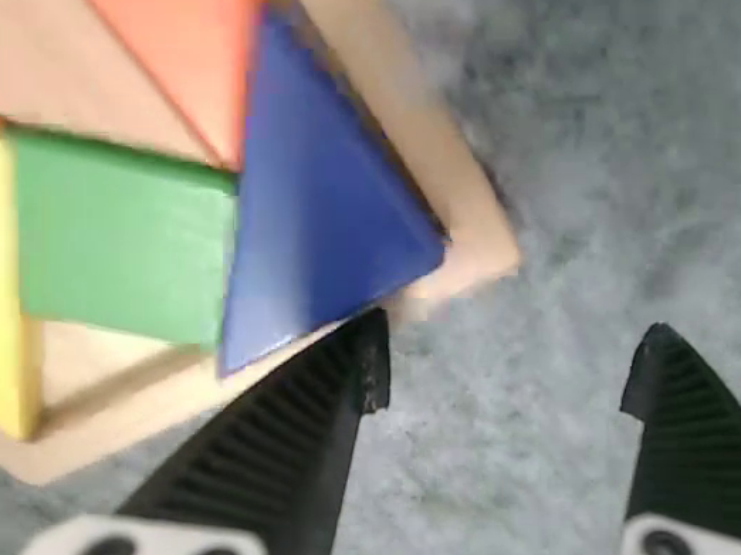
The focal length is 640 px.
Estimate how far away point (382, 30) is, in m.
0.098
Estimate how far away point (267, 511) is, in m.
0.081
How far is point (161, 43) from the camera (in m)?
0.097
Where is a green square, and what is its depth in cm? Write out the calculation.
Position in the image: (125, 229)
Endpoints: (19, 220), (229, 259)
Size in the image = sqrt((229 - 19)^2 + (259 - 220)^2) = 214 px
True size: about 3.5 cm
Depth = focal length * true size / size in the image = 640 * 3.5 / 214 = 10.5 cm
